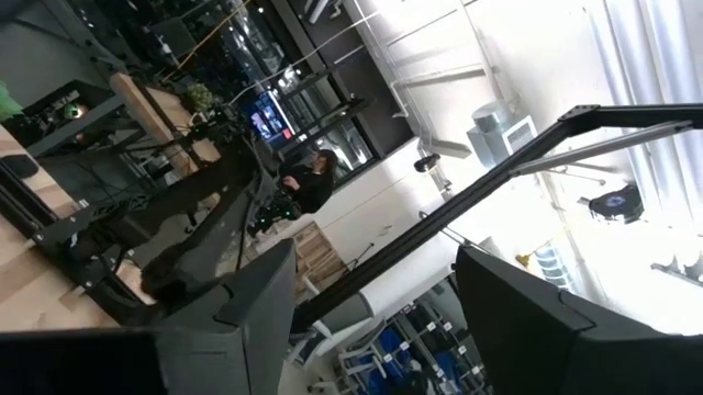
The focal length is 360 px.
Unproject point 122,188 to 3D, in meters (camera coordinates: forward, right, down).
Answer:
(2.633, -1.729, -0.096)

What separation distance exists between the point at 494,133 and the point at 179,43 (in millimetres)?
3838

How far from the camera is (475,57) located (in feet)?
10.505

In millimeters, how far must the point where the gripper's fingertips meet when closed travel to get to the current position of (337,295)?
662

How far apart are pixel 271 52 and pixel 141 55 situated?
62.44 inches

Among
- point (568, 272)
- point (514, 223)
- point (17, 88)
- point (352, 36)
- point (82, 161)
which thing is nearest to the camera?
point (82, 161)

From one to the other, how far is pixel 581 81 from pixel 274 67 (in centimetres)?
373.5

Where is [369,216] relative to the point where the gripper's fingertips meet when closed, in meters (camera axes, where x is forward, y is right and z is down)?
(5.343, 0.229, 0.221)

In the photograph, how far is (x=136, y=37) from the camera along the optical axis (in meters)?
4.189

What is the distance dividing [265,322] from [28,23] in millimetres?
4920

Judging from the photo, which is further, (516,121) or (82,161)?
(516,121)

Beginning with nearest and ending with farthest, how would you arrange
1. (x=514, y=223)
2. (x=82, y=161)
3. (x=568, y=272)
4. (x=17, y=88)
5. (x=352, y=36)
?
(x=82, y=161) < (x=17, y=88) < (x=568, y=272) < (x=514, y=223) < (x=352, y=36)

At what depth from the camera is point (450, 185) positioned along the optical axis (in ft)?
17.118

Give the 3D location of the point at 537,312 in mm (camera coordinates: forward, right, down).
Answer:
(67, 35, 21)

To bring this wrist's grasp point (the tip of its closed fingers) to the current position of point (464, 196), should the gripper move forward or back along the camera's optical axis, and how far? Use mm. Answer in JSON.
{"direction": "forward", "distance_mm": 655}

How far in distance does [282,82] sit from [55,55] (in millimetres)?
2436

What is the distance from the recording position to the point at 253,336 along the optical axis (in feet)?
0.217

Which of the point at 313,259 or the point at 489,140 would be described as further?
the point at 313,259

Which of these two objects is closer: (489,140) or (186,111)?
(186,111)

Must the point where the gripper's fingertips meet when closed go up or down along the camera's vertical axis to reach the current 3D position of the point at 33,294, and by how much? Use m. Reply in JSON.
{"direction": "down", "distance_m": 0.124}

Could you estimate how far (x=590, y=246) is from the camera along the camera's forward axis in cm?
308.3

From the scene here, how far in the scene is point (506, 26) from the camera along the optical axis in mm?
2609

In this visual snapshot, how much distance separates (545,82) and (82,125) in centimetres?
289.1

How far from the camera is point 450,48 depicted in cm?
349.0

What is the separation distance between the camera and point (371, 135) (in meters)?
5.493

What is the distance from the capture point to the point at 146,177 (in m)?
2.903

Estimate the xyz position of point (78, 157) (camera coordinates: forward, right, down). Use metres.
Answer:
(2.343, -1.835, -0.291)
